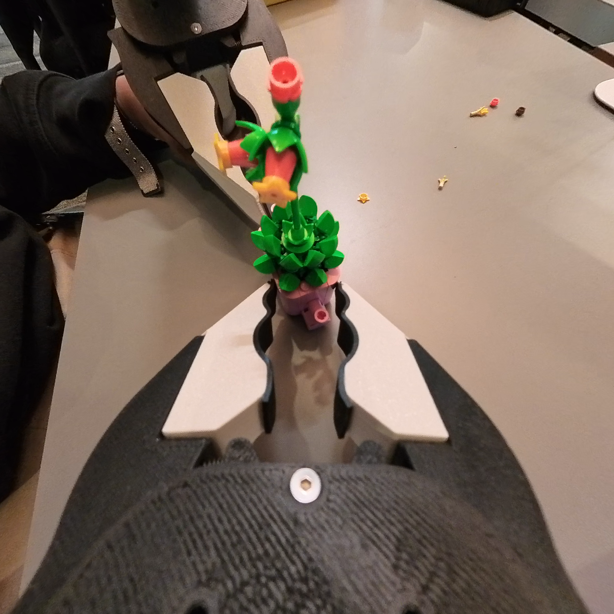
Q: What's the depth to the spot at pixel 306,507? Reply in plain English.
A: In camera coordinates, the spot at pixel 306,507 has a depth of 0.047 metres.
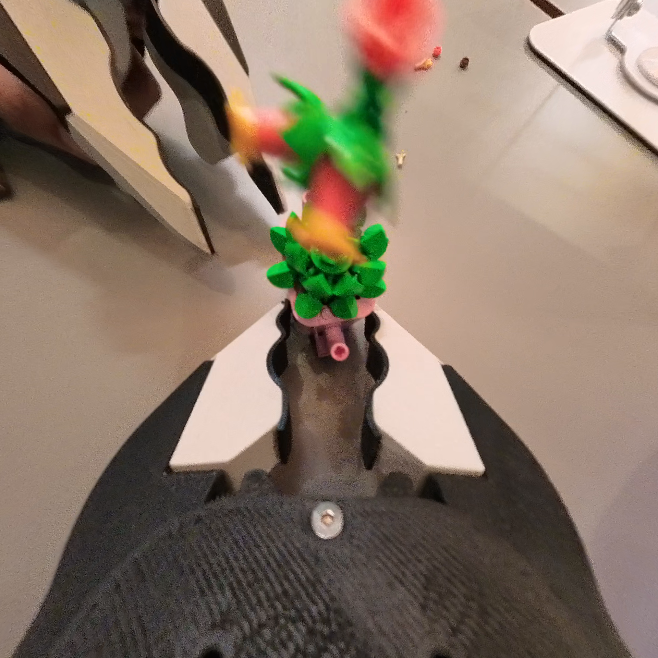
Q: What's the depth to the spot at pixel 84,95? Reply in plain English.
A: In camera coordinates, the spot at pixel 84,95 has a depth of 0.100 metres.
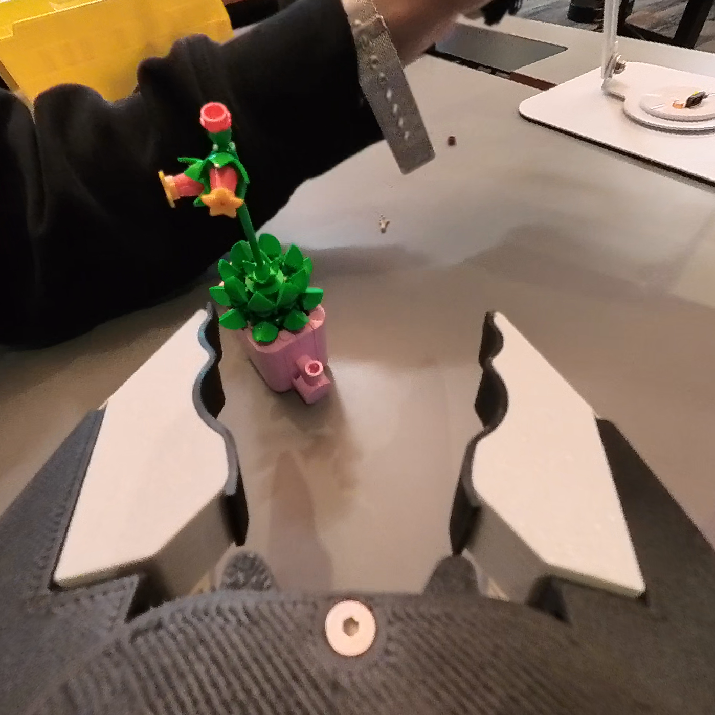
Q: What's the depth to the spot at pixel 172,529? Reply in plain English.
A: In camera coordinates, the spot at pixel 172,529 has a depth of 0.065 metres.
